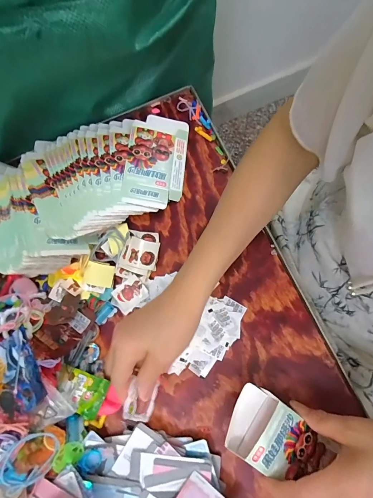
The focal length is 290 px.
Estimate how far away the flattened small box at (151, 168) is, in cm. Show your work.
Opposite edges: (162, 117), (148, 207)
Physical span ≈ 13.2 cm
Span in pixels = √((162 - 148)² + (207 - 117)²) = 91 px
Depth = focal length · physical span / span in pixels = 290 · 13.2 / 91 = 42.1 cm
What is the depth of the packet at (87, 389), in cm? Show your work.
Opposite edges: (59, 375), (107, 392)
Physical span ≈ 6.2 cm
Span in pixels = √((107 - 59)² + (392 - 375)²) = 51 px
Depth = focal length · physical span / span in pixels = 290 · 6.2 / 51 = 35.3 cm
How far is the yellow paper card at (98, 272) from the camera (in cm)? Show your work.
Opposite edges: (83, 272), (113, 278)
Physical span ≈ 4.0 cm
Span in pixels = √((113 - 83)² + (278 - 272)²) = 31 px
Depth = focal length · physical span / span in pixels = 290 · 4.0 / 31 = 37.4 cm
